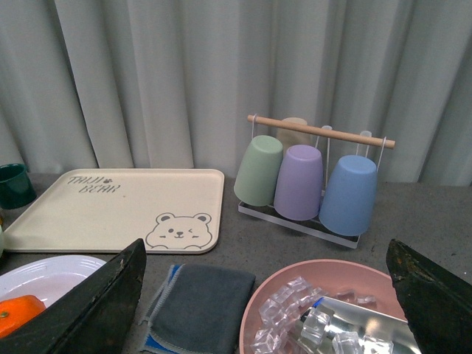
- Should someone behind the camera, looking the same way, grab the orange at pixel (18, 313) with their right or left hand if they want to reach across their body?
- Right.
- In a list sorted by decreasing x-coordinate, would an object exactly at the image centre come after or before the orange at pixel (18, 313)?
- Before.
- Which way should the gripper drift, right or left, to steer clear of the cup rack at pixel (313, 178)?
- Left.
